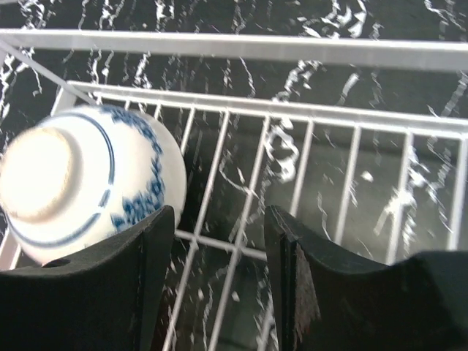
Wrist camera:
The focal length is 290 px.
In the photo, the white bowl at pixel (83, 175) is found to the left of the gripper.
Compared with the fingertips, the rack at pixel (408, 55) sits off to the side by 7.3 cm to the right.
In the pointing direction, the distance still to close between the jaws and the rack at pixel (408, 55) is 2.0 cm.
